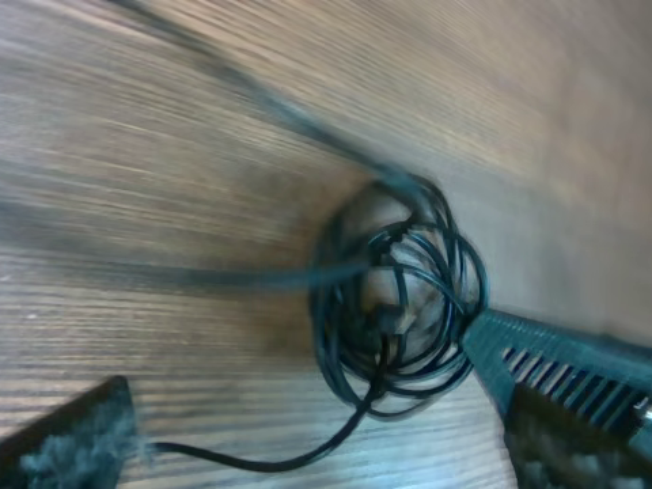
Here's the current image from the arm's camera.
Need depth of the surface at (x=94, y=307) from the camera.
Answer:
About 15.8 centimetres
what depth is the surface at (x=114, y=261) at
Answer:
About 16.1 centimetres
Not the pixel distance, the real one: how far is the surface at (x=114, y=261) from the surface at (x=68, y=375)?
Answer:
About 4.3 centimetres
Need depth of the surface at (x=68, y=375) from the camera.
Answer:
About 15.6 centimetres
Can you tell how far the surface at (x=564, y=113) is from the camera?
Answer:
About 31.0 centimetres
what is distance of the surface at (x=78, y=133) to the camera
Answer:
About 15.0 centimetres
